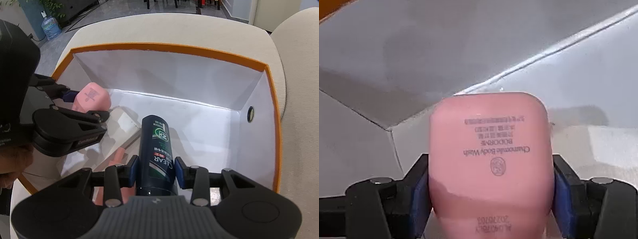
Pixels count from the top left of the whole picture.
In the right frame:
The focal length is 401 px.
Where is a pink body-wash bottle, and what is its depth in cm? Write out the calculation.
Position in the image: (490, 146)
Endpoints: (428, 182), (553, 182)
Size in pixels = 553 - 428 = 125 px
Real size ≈ 3.9 cm
Depth = focal length × real size / size in pixels = 401 × 3.9 / 125 = 12.5 cm
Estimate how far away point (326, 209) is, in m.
0.087
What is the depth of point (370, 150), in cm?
19.8
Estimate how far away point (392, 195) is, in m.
0.105
